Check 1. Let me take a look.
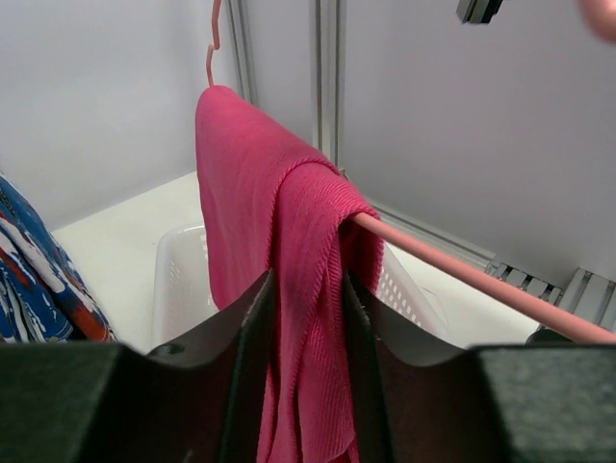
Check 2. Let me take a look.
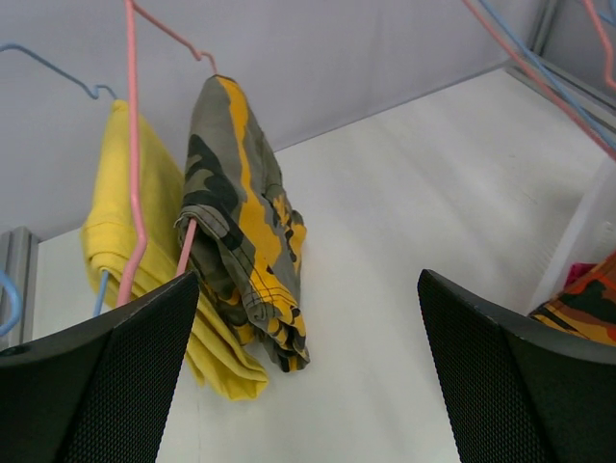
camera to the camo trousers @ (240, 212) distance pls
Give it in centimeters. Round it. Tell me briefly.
Looks like 29 centimeters.

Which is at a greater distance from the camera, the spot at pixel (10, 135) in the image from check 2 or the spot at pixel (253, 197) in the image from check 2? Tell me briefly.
The spot at pixel (10, 135) in the image from check 2 is more distant.

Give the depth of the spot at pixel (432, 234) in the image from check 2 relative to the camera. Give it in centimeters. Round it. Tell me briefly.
Approximately 58 centimeters.

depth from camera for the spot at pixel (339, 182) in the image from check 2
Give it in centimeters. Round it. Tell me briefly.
Close to 67 centimeters.

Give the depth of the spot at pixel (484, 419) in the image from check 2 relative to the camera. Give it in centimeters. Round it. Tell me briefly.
About 9 centimeters.

